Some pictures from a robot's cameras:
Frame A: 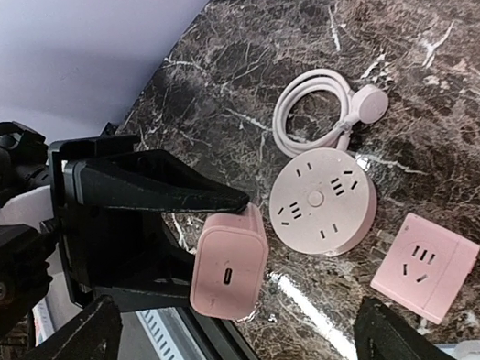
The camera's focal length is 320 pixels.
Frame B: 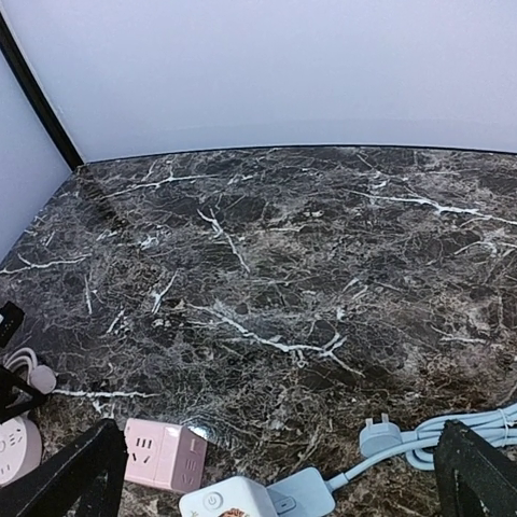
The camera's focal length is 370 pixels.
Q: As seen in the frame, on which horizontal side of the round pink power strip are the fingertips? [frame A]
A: left
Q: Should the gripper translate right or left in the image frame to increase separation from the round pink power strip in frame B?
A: right
